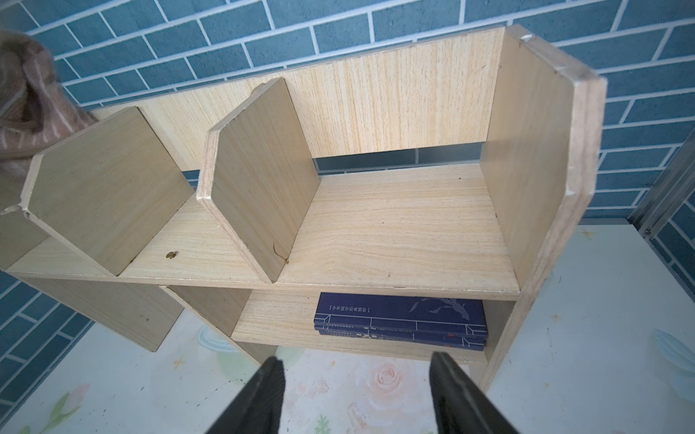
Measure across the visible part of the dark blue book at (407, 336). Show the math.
True size ≈ 16.5 cm
Edges: (331, 328), (484, 344)
Size in the image = √((484 − 331)² + (344 − 328)²) = 154 px
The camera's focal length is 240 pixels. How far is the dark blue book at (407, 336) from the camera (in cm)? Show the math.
Distance from the camera = focal length × true size / size in the image = 240 × 16.5 / 154 = 25.7 cm
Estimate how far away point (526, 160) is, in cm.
15.4
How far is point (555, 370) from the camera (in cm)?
34.1
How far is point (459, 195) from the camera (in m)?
0.241
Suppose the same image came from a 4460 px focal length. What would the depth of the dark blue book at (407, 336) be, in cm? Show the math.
Distance from the camera = focal length × true size / size in the image = 4460 × 16.5 / 154 = 477.9 cm
